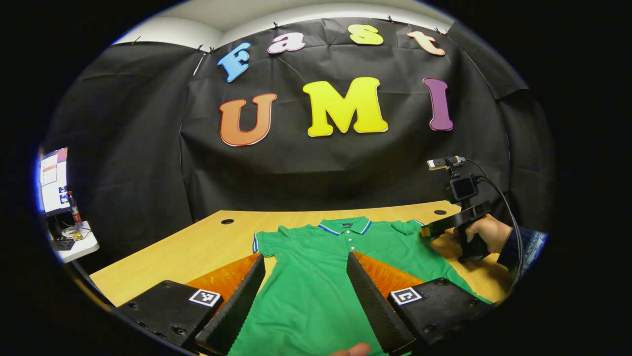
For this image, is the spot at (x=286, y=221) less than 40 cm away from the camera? nope
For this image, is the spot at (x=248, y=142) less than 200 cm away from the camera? yep
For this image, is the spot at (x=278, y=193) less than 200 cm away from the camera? yep
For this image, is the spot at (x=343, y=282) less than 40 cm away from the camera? yep
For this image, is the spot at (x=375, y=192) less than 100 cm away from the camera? yep
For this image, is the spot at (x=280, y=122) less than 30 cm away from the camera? nope
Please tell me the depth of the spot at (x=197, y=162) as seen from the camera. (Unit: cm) 70.7
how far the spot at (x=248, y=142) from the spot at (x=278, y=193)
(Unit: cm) 30.8
